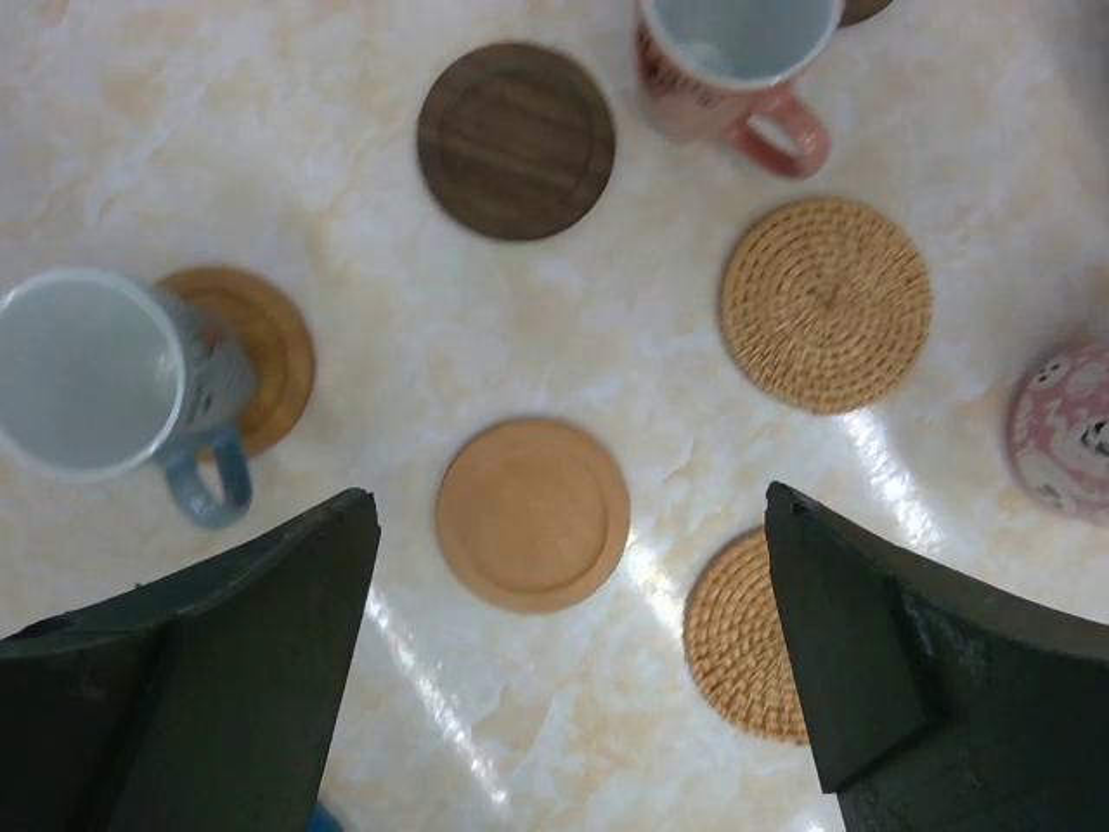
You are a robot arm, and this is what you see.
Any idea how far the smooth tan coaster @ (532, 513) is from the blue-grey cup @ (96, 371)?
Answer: 19.3 centimetres
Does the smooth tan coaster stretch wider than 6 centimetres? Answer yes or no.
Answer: yes
